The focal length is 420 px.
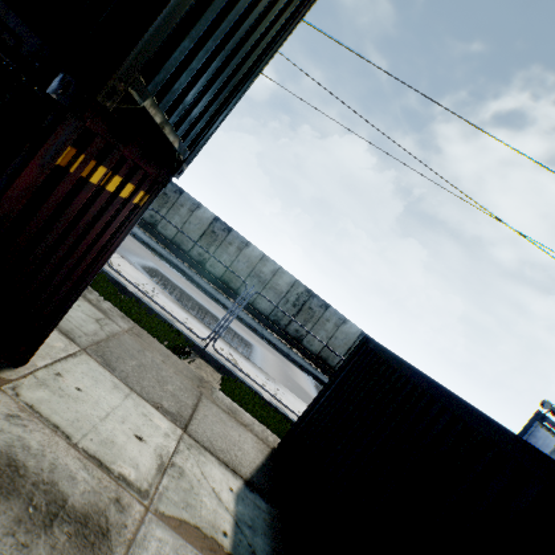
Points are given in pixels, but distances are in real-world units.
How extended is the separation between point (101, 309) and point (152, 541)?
5.46m

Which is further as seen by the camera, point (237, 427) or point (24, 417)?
point (237, 427)

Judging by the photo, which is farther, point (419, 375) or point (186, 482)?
point (419, 375)

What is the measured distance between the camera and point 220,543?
4925 mm

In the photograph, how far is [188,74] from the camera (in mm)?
3580

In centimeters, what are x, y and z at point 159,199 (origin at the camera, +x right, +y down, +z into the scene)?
(-710, -467, 2478)

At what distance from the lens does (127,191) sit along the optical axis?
4271mm

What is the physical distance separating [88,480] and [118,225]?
271 centimetres

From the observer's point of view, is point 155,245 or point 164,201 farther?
point 164,201

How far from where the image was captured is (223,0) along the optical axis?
3.23 meters

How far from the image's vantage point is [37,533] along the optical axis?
11.0 ft

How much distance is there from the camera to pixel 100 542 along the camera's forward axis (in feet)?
12.2

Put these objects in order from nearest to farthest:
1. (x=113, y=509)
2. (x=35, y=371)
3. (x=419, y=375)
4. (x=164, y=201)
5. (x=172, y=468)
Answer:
(x=113, y=509)
(x=35, y=371)
(x=172, y=468)
(x=419, y=375)
(x=164, y=201)

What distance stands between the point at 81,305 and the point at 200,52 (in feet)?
20.0

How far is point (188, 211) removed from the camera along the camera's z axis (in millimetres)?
24866

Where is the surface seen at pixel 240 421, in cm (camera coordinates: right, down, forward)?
(-79, 296, 876)

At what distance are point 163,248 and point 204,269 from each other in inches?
106

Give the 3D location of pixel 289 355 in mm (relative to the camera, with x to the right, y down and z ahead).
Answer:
(546, 4054, 22292)

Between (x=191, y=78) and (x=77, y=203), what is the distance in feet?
4.94

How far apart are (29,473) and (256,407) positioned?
7.00 metres

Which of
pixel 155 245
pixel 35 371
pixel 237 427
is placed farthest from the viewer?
pixel 155 245

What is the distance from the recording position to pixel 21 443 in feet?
13.2

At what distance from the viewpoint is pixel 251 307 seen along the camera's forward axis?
25.1 m
